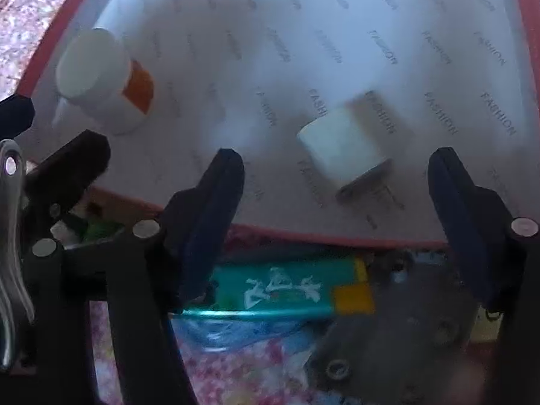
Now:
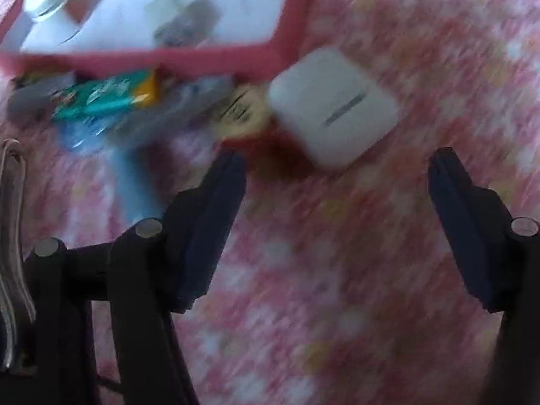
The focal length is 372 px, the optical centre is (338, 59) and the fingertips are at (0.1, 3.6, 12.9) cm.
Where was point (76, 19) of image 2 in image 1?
[142, 106]
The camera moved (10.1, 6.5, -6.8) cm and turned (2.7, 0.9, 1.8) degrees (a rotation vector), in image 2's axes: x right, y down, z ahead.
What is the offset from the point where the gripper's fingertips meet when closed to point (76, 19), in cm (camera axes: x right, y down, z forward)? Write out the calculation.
In image 1: (142, 106)
Lens distortion: too large to triangulate
Estimated depth ≈ 23.6 cm
Right of the camera ≈ -20.3 cm
Down from the camera ≈ -3.1 cm
Offset = (right, down, depth) - fingertips = (-20.3, -3.1, 23.6) - (0.1, 3.6, 12.9) = (-20.4, -6.7, 10.7) cm
Is that point where the fingertips would close? no
